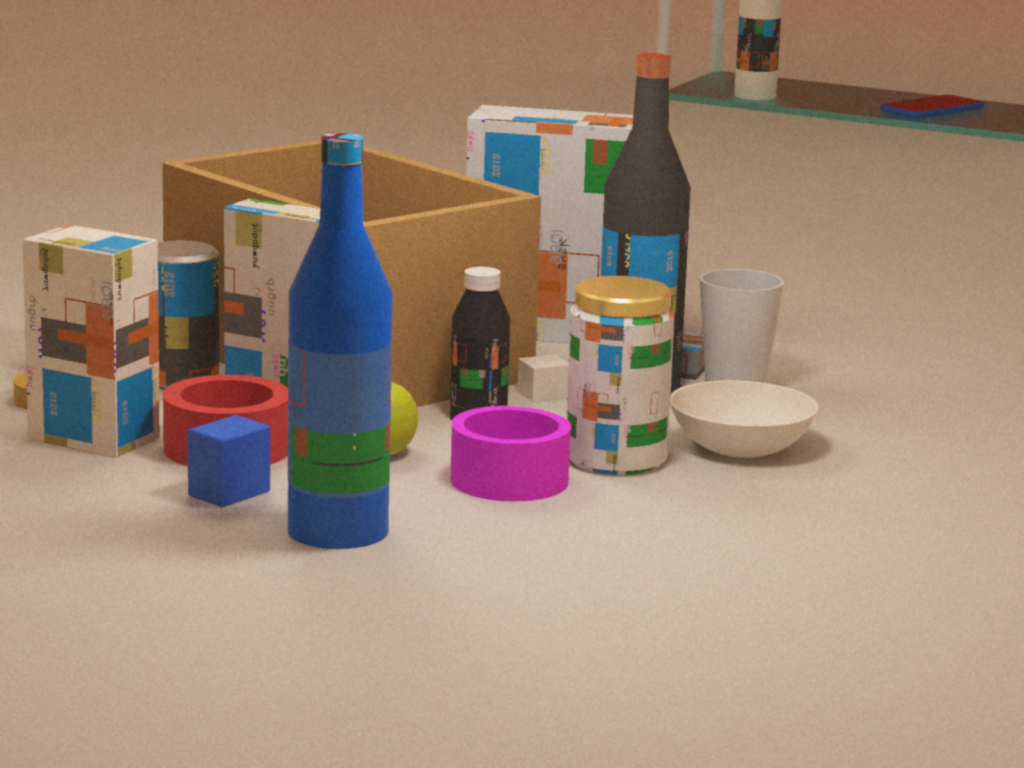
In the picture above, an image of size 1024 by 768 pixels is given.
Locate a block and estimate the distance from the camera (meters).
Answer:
(543, 378), 2.185 meters

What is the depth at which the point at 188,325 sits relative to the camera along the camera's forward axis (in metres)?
2.17

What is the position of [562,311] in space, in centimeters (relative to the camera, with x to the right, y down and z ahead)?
(4.8, -6.9, 235.7)

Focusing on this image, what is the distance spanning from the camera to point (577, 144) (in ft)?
7.57

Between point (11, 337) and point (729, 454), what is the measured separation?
0.71 metres

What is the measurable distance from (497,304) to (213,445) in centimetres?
31.4

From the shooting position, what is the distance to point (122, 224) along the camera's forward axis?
2.76 metres

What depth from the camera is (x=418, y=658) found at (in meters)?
1.65

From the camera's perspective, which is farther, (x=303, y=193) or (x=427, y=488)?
(x=303, y=193)

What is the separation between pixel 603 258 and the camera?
7.185 ft

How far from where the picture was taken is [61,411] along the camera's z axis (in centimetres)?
202.6

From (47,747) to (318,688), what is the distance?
184 millimetres

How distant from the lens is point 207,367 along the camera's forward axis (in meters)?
2.19

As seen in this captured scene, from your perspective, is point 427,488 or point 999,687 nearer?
point 999,687

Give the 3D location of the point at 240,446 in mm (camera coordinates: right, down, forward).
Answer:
(-209, 48, 1909)

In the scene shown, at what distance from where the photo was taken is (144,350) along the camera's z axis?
2.02 metres

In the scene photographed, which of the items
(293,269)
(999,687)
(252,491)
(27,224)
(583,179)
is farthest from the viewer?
(27,224)

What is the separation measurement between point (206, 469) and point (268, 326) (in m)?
0.22
